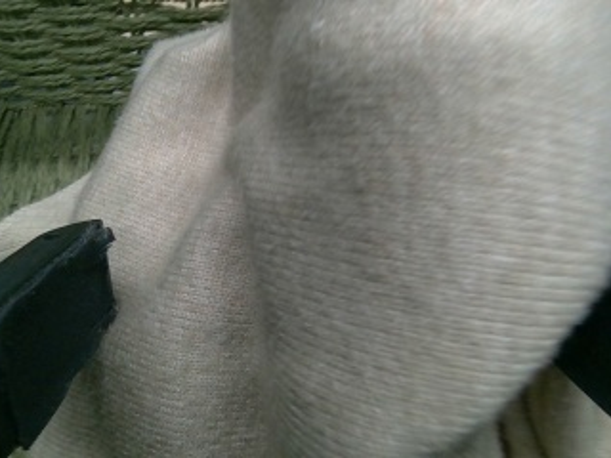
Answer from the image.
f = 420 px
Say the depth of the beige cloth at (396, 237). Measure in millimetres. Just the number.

52

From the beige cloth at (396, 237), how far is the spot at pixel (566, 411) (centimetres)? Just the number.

7

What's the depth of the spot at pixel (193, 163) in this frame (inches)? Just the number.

4

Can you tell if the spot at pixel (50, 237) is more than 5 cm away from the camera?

Yes

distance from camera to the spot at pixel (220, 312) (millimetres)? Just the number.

79

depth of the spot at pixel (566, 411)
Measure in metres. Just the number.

0.09

